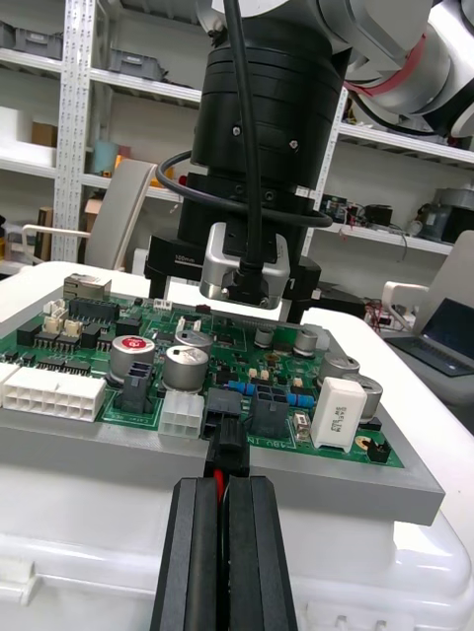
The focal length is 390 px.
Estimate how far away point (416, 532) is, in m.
0.154
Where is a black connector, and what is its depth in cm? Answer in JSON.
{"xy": [221, 402], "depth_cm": 13.9}
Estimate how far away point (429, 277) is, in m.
3.028
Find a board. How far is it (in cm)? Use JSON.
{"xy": [287, 380], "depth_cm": 19.1}
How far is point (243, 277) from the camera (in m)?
0.178
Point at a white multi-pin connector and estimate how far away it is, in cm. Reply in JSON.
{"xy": [51, 393], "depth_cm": 13.0}
